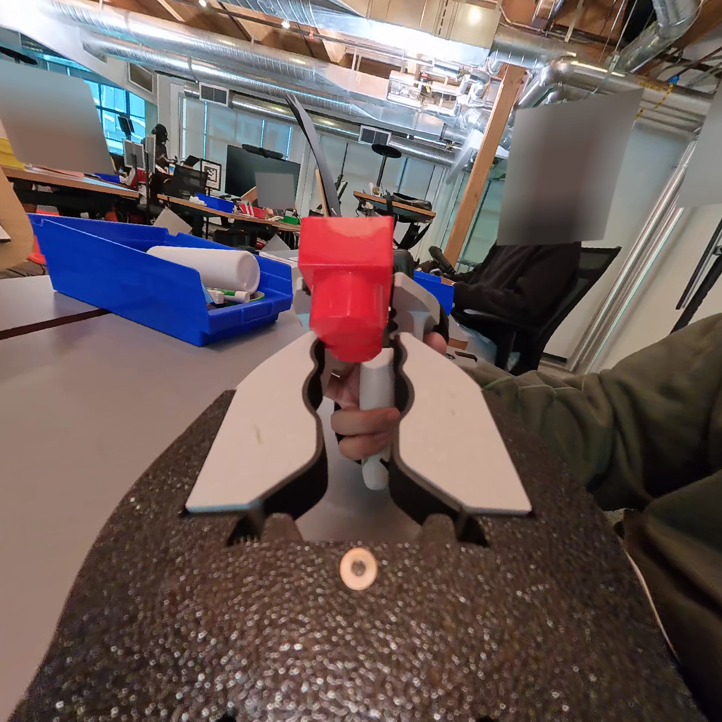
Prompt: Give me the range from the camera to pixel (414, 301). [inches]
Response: 5.7 inches

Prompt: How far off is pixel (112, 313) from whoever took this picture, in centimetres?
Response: 42.5 centimetres

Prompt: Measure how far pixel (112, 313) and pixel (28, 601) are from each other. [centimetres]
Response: 39.1 centimetres

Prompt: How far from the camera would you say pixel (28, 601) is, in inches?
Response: 5.4 inches

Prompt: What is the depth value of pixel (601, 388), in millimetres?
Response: 320 millimetres

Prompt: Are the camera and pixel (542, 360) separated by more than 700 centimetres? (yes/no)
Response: no

